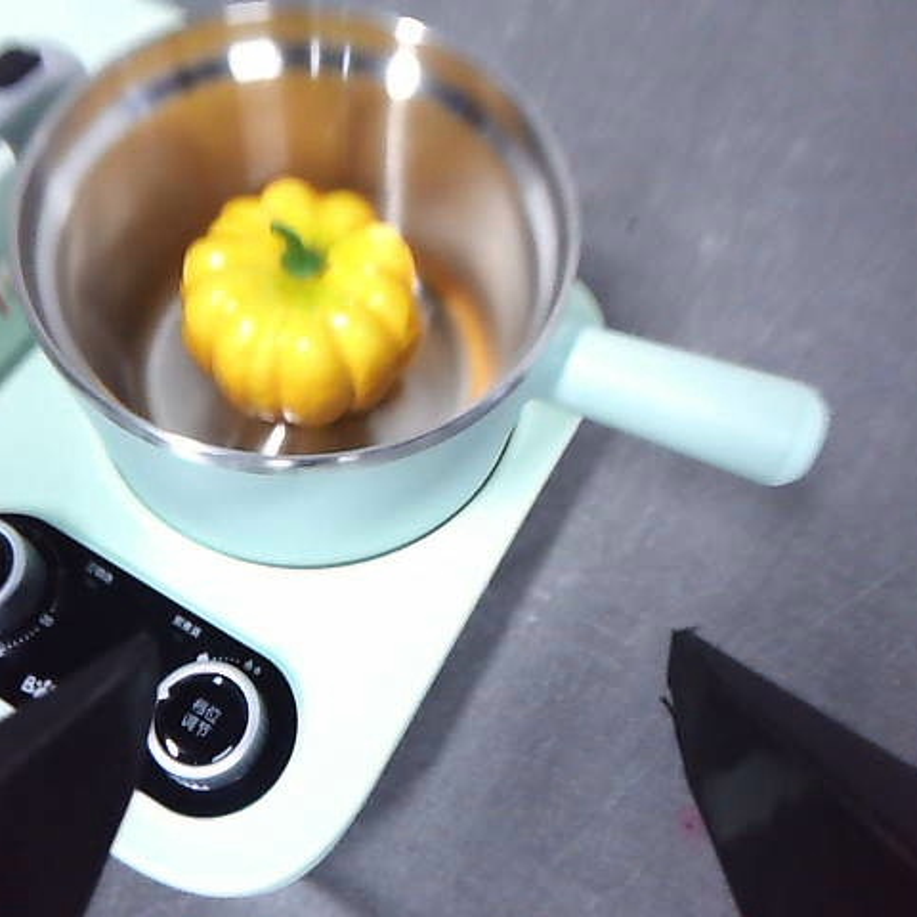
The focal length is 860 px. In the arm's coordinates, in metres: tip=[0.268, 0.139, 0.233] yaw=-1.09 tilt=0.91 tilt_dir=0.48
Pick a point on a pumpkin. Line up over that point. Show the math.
Pumpkin: pixel (302, 295)
Spot straight below the gripper: (403, 843)
Offset right in the picture ≈ -0.035 m
Offset up in the picture ≈ 0.142 m
Picture right, in the arm's axes = (cos(yaw), sin(yaw)) = (cos(-1.09), sin(-1.09)) = (0.462, -0.887)
Picture up, in the arm's axes = (-sin(yaw), cos(yaw)) = (0.887, 0.462)
Move = offset right × picture right + offset up × picture up = -0.035 × (0.462, -0.887) + 0.142 × (0.887, 0.462) = (0.110, 0.097) m
Goal = tip + move = (0.268, 0.139) + (0.110, 0.097) = (0.378, 0.236) m
Length of the move = √(0.110² + 0.097²) = 0.147 m
Lined up already (within 0.02 m)? 0.147 ≥ 0.02, so no
